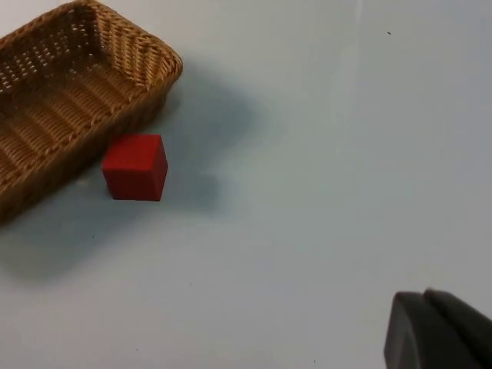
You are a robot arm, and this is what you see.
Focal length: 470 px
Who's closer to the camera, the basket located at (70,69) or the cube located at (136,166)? the cube
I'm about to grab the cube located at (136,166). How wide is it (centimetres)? 7.0 centimeters
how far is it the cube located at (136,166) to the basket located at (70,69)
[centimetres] 24.1 centimeters
